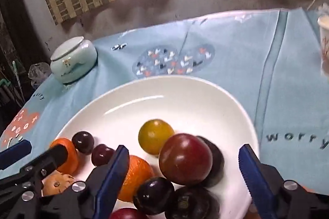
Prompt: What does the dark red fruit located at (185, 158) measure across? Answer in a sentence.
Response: From the image, the width of the dark red fruit located at (185, 158) is estimated at 4.1 centimeters.

